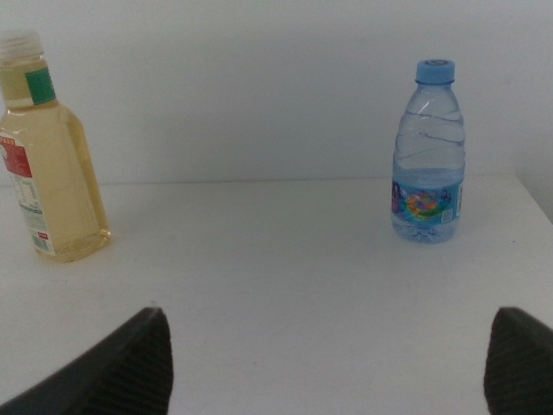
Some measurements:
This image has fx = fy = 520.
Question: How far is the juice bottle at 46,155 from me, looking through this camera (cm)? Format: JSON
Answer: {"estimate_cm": 45.0}

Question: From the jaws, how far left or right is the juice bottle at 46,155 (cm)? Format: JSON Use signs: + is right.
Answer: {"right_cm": -22.7}

